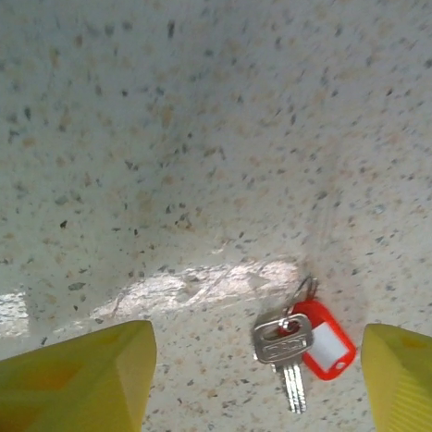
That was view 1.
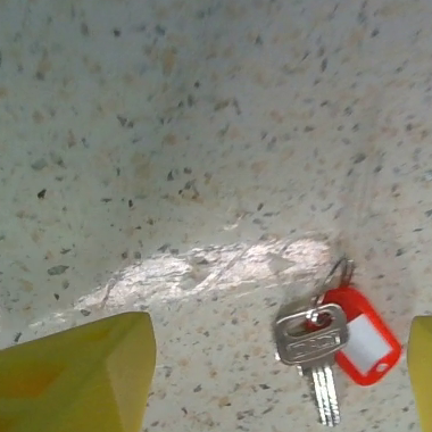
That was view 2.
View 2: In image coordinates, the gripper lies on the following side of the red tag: left.
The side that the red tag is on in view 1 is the right.
